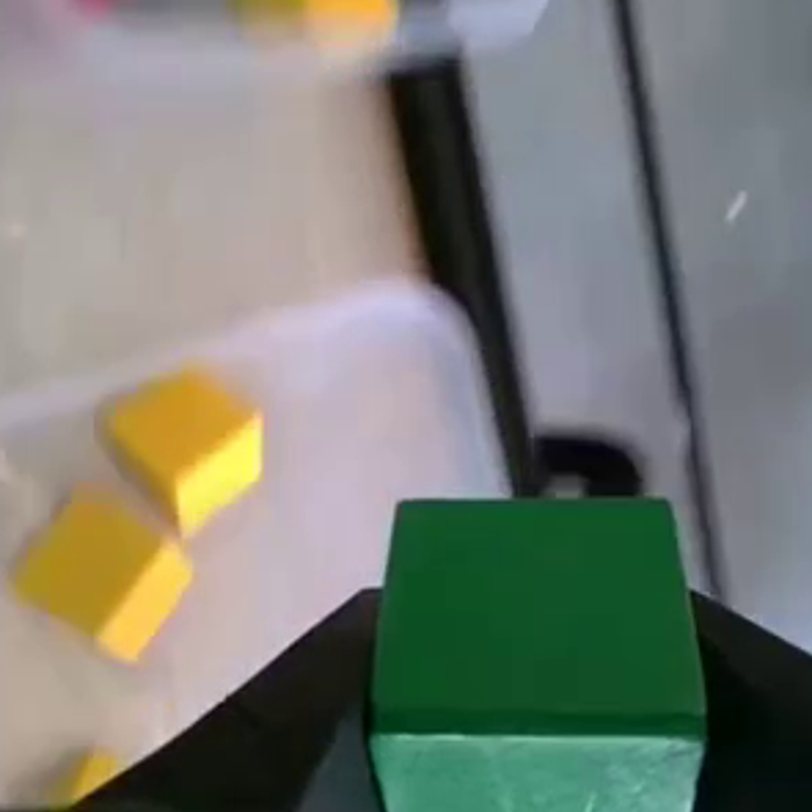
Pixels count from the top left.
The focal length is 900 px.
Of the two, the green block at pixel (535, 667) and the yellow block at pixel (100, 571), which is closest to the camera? The green block.
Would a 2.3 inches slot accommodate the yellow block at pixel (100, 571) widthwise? Yep.
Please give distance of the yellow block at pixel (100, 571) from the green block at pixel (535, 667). 7.4 inches.
